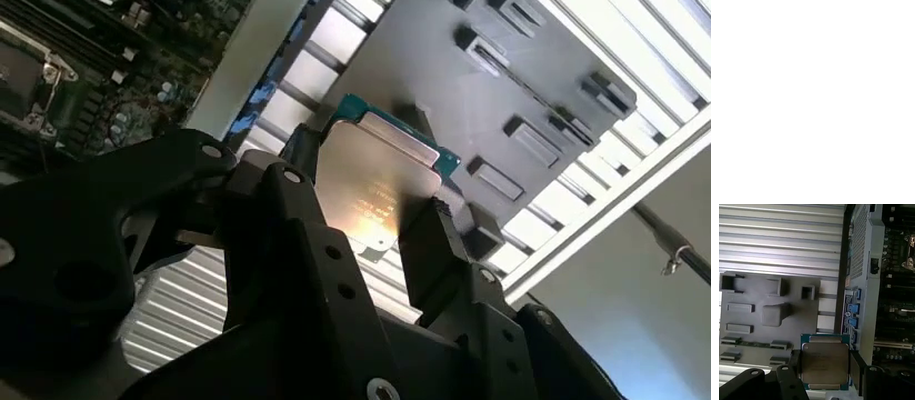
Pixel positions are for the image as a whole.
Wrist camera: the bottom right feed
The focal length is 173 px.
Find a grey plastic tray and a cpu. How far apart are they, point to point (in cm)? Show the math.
Grey plastic tray: at (768, 323), depth ≈ 24.7 cm
Cpu: at (824, 364), depth ≈ 15.7 cm
Difference across the image ≈ 7.9 cm
Depth difference = 24.7 − 15.7 = 9.0 cm
Distance = √(difference across the image² + depth difference²) = √(7.9² + 9.0²) = 12.0 cm
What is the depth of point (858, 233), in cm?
27.8
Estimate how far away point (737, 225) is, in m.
0.387
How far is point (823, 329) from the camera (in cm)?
39.0
